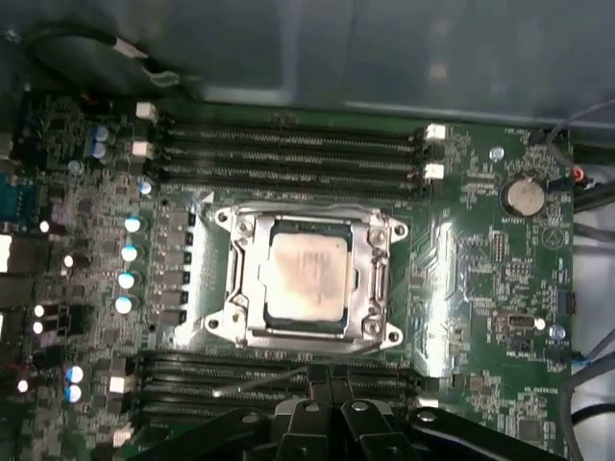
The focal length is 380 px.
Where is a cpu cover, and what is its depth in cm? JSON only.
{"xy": [377, 280], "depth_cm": 19.5}
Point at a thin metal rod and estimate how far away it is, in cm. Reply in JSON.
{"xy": [259, 382], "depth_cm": 19.5}
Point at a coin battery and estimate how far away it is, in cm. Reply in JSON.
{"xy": [525, 196], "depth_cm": 20.1}
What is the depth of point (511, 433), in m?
0.196
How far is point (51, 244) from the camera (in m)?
0.199
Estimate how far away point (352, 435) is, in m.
0.099
